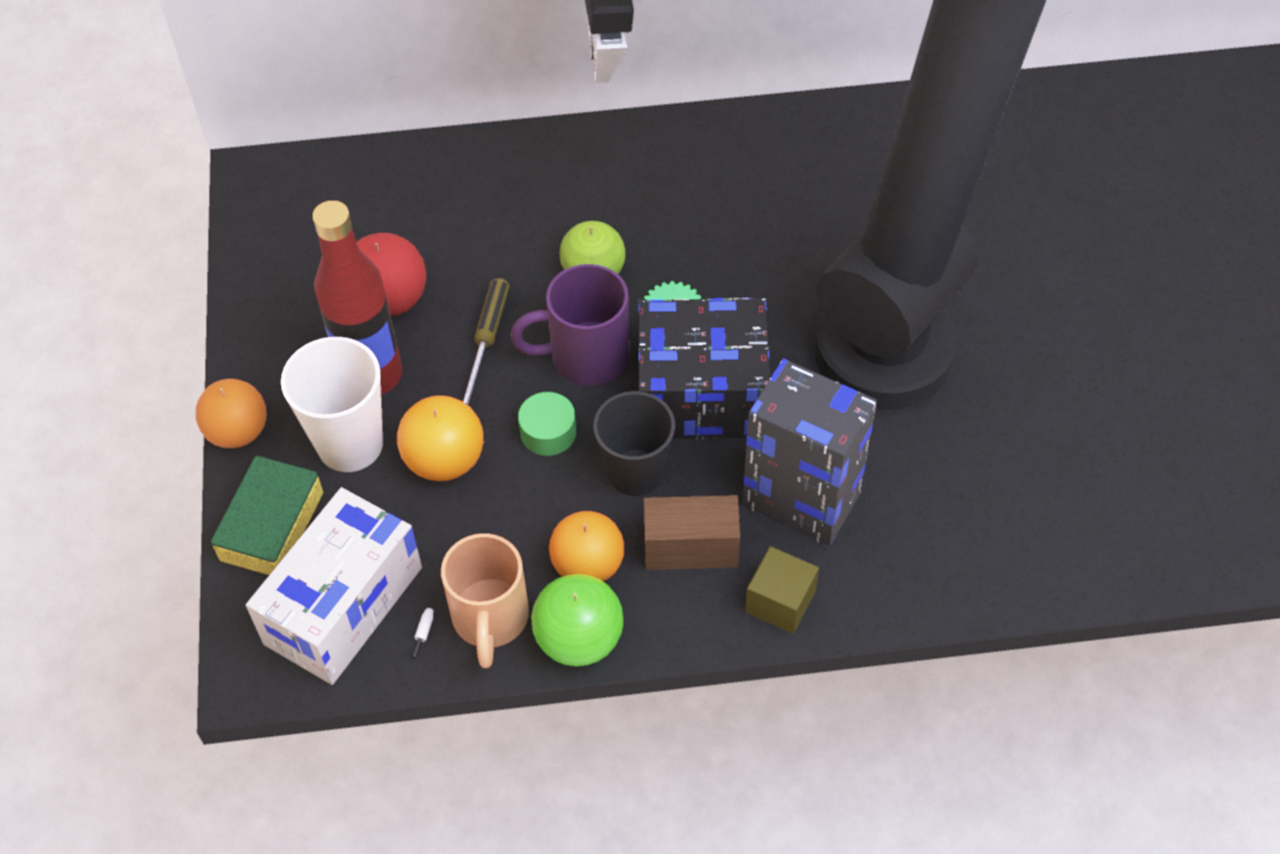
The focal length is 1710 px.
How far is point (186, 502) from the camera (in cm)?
253.6
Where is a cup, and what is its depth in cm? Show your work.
Location: (334, 390)
Edge pixels: (310, 343), (376, 457)
Size in pixels = sqrt((376 - 310)**2 + (457 - 343)**2) = 132 px
Real size ~ 12.2 cm
Distance = focal length * real size / size in pixels = 1710 * 12.2 / 132 = 158.0 cm
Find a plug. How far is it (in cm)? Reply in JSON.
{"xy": [423, 630], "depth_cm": 147.4}
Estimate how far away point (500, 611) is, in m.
1.43
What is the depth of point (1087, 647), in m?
2.38
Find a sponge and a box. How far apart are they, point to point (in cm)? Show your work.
Sponge: at (267, 515), depth ~ 151.0 cm
Box: at (335, 585), depth ~ 142.4 cm
Gap across the image ~ 9.3 cm
Depth gap = 151.0 - 142.4 = 8.6 cm
Straight-line distance = sqrt(gap across the image**2 + depth gap**2) = sqrt(9.3**2 + 8.6**2) = 12.7 cm
